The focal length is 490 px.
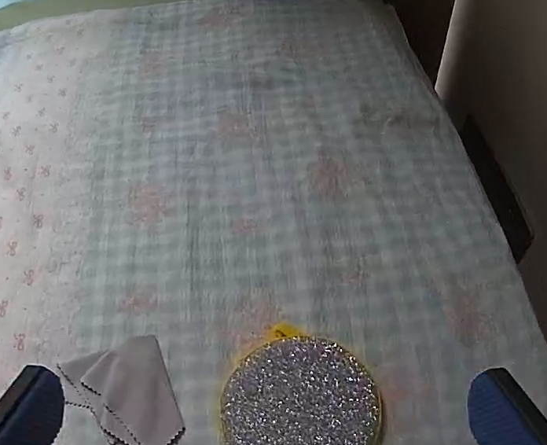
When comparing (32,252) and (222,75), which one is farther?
(222,75)

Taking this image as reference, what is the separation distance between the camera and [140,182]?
1.442 feet

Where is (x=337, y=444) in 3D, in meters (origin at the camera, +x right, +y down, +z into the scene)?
(0.042, 0.143, 0.286)

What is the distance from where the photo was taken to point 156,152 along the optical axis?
0.459 m

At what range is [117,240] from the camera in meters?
0.404

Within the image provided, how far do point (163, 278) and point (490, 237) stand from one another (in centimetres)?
27.1

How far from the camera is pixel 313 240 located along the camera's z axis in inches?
15.47

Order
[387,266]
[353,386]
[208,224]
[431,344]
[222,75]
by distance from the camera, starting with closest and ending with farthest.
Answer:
[353,386], [431,344], [387,266], [208,224], [222,75]

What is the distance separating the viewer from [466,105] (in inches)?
29.76

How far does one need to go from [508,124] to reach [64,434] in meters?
0.662

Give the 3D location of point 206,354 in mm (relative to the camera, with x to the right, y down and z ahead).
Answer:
(-49, 96, 341)

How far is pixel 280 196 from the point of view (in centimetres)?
42.0

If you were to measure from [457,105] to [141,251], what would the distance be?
62.7 cm

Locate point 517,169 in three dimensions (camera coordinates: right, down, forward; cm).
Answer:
(34.7, -7.7, 62.2)

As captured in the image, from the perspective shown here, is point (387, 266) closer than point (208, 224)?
Yes

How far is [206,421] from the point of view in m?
0.311

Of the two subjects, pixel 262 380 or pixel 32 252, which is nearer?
pixel 262 380

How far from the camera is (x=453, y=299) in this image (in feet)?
1.158

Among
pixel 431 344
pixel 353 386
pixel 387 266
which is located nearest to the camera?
pixel 353 386

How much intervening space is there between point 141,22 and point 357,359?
50.7 centimetres

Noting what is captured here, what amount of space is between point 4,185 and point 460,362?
45.7 cm

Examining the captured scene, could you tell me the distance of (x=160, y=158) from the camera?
454 millimetres

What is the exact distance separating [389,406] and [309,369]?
2.50 inches
